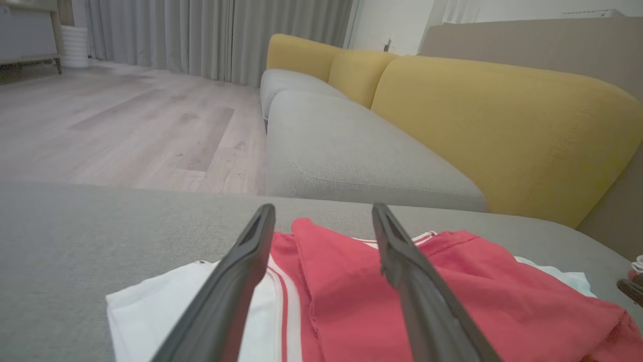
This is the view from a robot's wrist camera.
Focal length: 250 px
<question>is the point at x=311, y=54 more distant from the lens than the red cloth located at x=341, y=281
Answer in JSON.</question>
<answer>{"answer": true}</answer>
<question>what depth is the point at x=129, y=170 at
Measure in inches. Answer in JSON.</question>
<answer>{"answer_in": 37.9}</answer>
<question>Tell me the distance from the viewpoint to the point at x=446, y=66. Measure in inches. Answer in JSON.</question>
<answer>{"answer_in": 38.7}</answer>
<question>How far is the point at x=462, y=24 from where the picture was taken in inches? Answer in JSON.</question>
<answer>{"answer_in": 51.1}</answer>
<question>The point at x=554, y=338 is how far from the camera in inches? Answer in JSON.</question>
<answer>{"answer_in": 6.9}</answer>
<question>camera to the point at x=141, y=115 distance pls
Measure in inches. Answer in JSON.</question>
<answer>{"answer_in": 58.9}</answer>
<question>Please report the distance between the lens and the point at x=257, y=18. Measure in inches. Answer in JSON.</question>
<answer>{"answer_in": 114.4}</answer>
